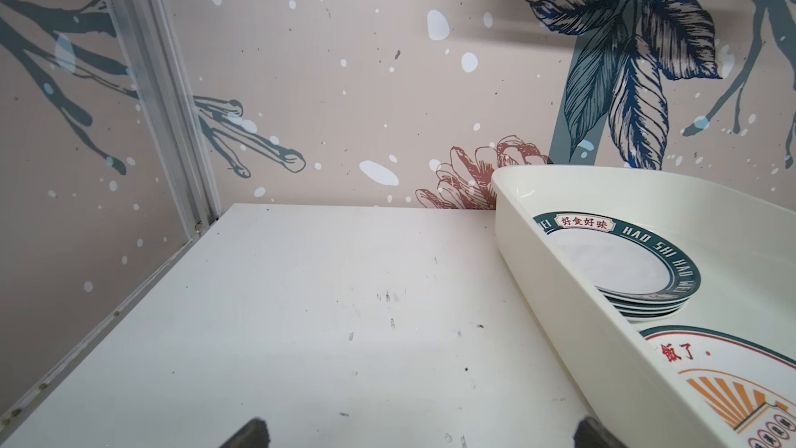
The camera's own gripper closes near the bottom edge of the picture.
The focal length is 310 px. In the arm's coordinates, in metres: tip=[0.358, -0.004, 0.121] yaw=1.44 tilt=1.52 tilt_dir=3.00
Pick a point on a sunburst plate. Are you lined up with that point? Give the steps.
Sunburst plate: pixel (765, 416)
Where the gripper would land, going straight down: below the image
Gap right in the image ≈ 0.251 m
Gap up in the image ≈ 0.076 m
Image right, in the arm's axes = (cos(yaw), sin(yaw)) = (cos(1.44), sin(1.44)) = (0.130, 0.991)
Image up, in the arm's axes = (-sin(yaw), cos(yaw)) = (-0.991, 0.130)
Move = gap right * image right + gap up * image up = 0.251 * (0.130, 0.991) + 0.076 * (-0.991, 0.130) = (-0.043, 0.259) m
Goal = tip + move = (0.358, -0.004) + (-0.043, 0.259) = (0.315, 0.255) m
Length of the move = sqrt((-0.043)^2 + 0.259^2) = 0.263 m
Lined up (within 0.02 m)? 0.263 >= 0.02, so no
